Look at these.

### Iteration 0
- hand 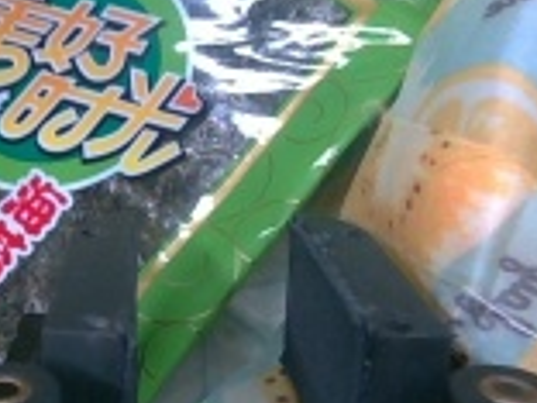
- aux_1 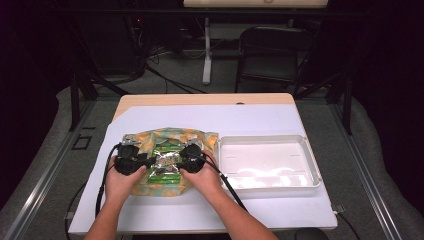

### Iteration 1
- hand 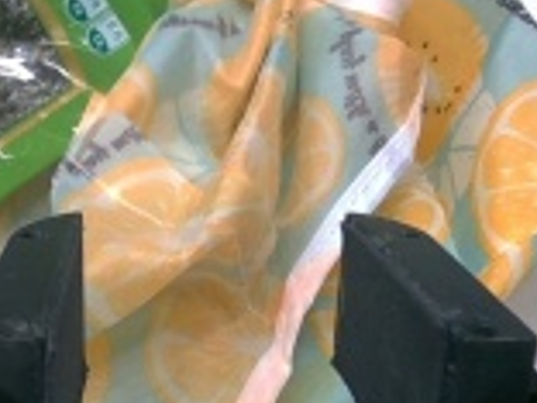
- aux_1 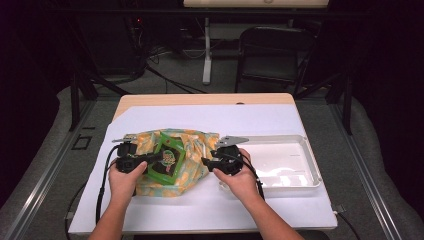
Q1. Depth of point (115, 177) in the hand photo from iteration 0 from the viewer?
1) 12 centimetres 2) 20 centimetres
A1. 1

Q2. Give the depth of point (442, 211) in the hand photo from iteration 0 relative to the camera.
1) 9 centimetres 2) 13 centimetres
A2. 1

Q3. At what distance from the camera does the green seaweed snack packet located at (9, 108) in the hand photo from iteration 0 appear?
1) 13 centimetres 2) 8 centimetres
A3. 1

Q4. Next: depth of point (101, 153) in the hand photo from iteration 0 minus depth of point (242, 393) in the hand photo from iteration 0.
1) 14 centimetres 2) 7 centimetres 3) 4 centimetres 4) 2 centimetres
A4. 4

